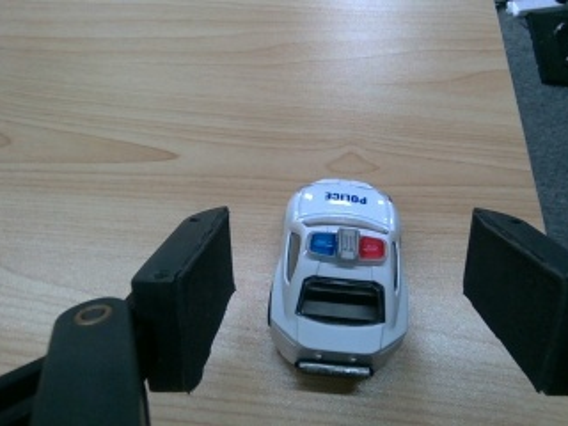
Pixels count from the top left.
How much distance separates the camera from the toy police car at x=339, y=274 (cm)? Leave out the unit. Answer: 10.3
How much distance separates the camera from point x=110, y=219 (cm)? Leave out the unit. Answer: 15.3
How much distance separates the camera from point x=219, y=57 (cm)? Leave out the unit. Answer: 19.5
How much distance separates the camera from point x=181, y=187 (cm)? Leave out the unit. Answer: 15.9
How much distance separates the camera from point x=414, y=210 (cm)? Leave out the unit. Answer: 15.0
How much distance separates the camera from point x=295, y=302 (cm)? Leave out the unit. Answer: 10.6
